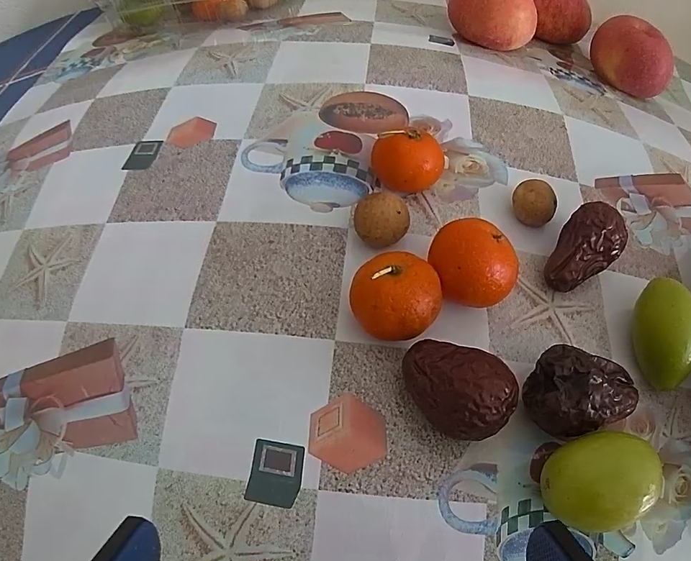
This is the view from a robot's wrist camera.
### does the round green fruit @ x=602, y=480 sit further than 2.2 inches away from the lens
Yes

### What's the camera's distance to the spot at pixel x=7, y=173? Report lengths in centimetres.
About 24.8 centimetres.

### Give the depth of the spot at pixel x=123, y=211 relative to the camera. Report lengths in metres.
I'd estimate 0.222 metres.

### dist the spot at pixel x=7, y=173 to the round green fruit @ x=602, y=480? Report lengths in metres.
0.388 metres

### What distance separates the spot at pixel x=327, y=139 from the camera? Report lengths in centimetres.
Roughly 24.8 centimetres from the viewpoint.

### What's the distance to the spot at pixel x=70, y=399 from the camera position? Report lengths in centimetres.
It's 16.6 centimetres away.

